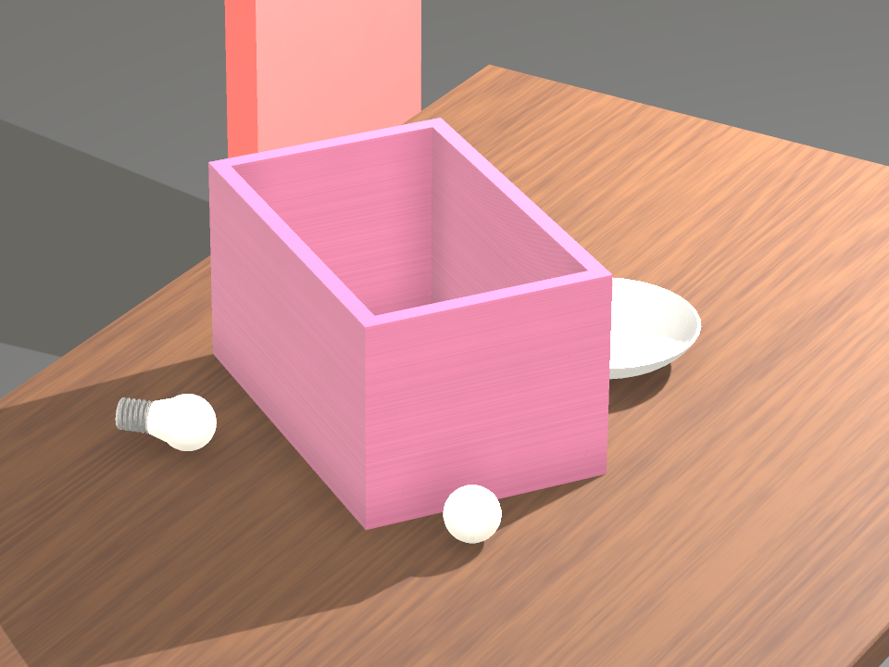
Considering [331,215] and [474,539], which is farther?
[331,215]

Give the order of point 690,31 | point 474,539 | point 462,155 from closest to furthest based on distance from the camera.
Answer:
point 474,539 < point 462,155 < point 690,31

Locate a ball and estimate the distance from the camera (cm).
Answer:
(472, 513), 284.3 cm

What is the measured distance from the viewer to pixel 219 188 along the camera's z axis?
3.031m

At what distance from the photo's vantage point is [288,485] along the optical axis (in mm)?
2941

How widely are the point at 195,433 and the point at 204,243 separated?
192.6 centimetres

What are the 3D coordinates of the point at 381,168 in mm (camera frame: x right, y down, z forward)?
(-50, -131, 3100)

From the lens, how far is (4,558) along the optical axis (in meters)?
2.846

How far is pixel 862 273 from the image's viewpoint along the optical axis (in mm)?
3256

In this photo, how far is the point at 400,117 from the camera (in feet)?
15.180

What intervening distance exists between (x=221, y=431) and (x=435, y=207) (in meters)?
0.268

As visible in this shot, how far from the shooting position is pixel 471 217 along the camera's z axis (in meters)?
3.066

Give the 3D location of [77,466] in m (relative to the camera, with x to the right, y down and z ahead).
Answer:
(-0.279, 0.101, 2.964)

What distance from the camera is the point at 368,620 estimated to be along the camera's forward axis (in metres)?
2.776

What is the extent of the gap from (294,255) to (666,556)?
356mm

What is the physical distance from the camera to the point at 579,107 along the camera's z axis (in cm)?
354.1

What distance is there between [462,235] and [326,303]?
0.826ft

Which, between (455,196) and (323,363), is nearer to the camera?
(323,363)
